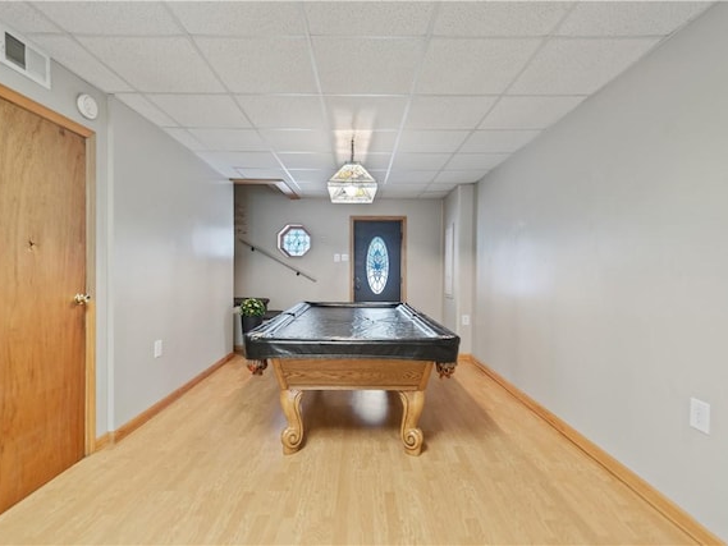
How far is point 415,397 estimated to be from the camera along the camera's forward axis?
7.71ft

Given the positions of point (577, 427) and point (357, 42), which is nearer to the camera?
point (357, 42)

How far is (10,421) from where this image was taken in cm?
176

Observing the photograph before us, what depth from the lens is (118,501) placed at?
1.82 meters

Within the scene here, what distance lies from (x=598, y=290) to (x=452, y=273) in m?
2.92

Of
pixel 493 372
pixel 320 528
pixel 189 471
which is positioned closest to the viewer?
pixel 320 528

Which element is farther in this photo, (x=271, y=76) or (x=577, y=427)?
(x=577, y=427)

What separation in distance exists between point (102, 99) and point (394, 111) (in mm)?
1866

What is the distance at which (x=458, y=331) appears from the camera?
16.1 feet

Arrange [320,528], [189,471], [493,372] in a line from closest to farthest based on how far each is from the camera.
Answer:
1. [320,528]
2. [189,471]
3. [493,372]

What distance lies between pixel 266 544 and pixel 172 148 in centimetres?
295

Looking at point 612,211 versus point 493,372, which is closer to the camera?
point 612,211

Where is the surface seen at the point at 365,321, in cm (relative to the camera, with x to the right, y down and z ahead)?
(1, 40, 313)

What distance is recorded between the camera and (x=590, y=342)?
2.41 meters

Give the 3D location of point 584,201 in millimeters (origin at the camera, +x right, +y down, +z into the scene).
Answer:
(1403, -458, 2499)

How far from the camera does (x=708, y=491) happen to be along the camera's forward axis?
5.31ft

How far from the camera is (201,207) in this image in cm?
381

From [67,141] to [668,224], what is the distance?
10.2 ft

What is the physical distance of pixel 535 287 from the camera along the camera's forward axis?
3.18 meters

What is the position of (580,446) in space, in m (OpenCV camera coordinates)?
(1.36, 1.10, 2.46)

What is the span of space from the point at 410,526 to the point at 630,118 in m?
2.31

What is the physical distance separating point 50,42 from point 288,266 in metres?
4.22

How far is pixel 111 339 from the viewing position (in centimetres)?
239
